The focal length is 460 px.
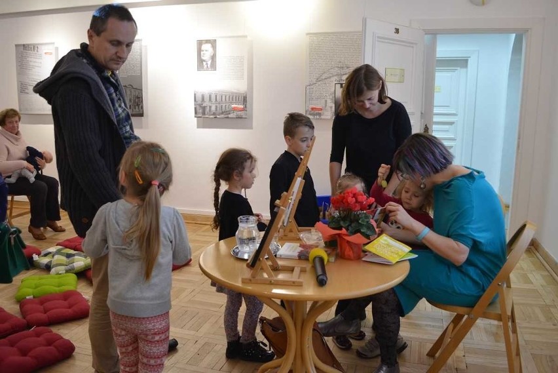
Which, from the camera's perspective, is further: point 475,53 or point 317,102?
point 475,53

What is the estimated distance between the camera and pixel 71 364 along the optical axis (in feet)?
7.24

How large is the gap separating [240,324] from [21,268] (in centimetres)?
167

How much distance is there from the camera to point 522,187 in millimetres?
4125

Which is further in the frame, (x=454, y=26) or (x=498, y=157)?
(x=498, y=157)

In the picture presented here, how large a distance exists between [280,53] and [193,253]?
7.06ft

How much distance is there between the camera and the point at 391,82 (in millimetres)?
4012

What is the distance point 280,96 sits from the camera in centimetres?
466

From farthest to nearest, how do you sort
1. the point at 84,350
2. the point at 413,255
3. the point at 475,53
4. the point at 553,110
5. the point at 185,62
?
the point at 475,53 > the point at 185,62 > the point at 553,110 > the point at 84,350 > the point at 413,255

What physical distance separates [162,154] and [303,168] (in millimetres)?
491

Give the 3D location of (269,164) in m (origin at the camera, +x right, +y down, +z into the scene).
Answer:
(-0.10, -0.24, 4.82)

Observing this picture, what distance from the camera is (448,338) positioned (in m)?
2.12

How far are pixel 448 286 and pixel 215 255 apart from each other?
36.2 inches

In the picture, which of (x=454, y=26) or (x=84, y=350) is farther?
(x=454, y=26)

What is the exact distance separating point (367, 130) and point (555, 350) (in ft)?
4.86

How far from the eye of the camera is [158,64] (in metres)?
4.96

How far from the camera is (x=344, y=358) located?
88.4 inches

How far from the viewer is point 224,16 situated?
4680mm

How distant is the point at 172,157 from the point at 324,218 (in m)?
2.07

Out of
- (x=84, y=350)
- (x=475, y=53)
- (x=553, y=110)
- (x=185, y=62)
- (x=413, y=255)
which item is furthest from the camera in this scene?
(x=475, y=53)

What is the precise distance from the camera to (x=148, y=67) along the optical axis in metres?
4.98

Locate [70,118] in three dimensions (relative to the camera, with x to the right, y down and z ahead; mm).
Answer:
(-712, -233, 1555)

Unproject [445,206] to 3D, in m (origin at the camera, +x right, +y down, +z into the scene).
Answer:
(0.65, 0.08, 1.77)
